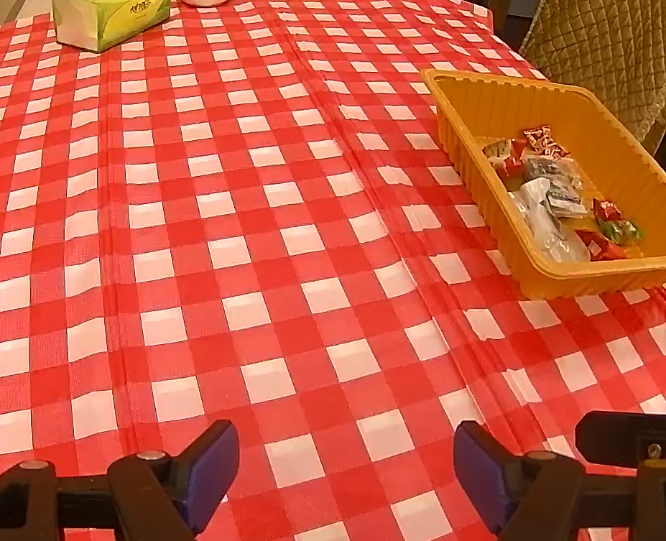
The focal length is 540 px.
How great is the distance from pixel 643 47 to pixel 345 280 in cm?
92.8

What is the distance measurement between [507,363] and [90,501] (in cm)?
31.2

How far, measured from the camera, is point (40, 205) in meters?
0.405

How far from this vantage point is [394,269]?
0.399 metres

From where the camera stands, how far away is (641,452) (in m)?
0.150

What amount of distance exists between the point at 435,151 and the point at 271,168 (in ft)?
0.543

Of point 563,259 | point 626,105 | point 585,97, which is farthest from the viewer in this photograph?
point 626,105

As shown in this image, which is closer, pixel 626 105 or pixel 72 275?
pixel 72 275

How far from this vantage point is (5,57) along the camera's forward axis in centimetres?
58.8

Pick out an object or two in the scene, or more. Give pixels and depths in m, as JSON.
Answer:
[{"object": "snacks", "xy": [557, 191], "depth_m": 0.461}]

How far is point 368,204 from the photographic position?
1.457 ft

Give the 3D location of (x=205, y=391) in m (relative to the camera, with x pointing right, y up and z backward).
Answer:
(-0.078, -0.073, -0.312)

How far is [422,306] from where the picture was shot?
37.8cm

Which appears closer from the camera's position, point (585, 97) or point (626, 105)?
point (585, 97)

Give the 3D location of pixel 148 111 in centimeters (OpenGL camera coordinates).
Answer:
(-18.9, 16.5, -51.2)

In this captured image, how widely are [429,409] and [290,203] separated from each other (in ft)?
0.668

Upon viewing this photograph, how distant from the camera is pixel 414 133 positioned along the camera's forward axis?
1.755 feet

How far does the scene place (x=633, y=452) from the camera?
15.3 cm
